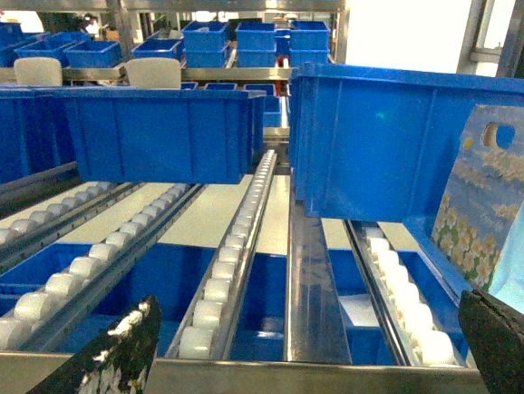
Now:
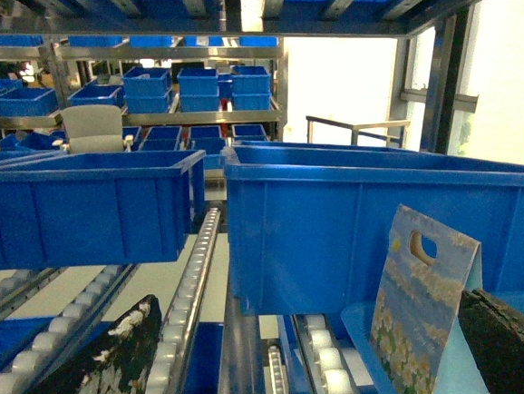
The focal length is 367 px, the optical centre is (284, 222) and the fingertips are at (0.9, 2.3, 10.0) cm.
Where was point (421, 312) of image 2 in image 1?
[490, 197]
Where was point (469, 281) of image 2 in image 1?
out of view
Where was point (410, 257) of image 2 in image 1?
[483, 149]
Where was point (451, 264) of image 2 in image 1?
out of view
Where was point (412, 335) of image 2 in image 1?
[478, 221]
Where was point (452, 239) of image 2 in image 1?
out of view
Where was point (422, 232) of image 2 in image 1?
[500, 122]
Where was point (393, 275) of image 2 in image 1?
[461, 174]
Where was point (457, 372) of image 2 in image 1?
out of view
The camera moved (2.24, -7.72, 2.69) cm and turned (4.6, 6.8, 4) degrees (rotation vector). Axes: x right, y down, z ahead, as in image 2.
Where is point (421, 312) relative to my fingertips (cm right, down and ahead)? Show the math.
Match in image 1: (490, 197)
Lens distortion: small
Without the rotation = (490, 197) rotated by (-4.6, -6.8, -4) degrees = (434, 215)
Parallax in y = 215 - 312 = -97 px
Pixels from centre = 215 - 222 = -7 px
Depth = (focal length · move down - pixels from centre · move ahead) / parallax = (367 · (-7.72) - (-7) · 2.69) / (-97) = (-2833.24 - (-18.83)) / (-97) = -2814.41 / (-97) = 29.0 cm
Right of the camera = (x - centre x) · depth / focal length = (421 - 284) · 29.0 / 367 = 10.8 cm
Down from the camera = (y - centre y) · depth / focal length = (312 - 222) · 29.0 / 367 = 7.1 cm
Offset = (right, down, depth) - fingertips = (10.8, 7.1, 29.0) - (0.9, 2.3, 10.0) = (9.9, 4.8, 19.0) cm
Between the fingers? no
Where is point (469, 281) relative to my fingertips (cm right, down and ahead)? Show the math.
Match in image 1: out of view, so can't triangulate
Depth ≈ 24.2 cm
Right of the camera = (x - centre x) · depth / focal length = (469 - 284) · 24.2 / 367 = 12.2 cm
Down from the camera = (y - centre y) · depth / focal length = (281 - 222) · 24.2 / 367 = 3.9 cm
Offset = (right, down, depth) - fingertips = (12.2, 3.9, 24.2) - (0.9, 2.3, 10.0) = (11.3, 1.6, 14.2) cm
Between the fingers? no
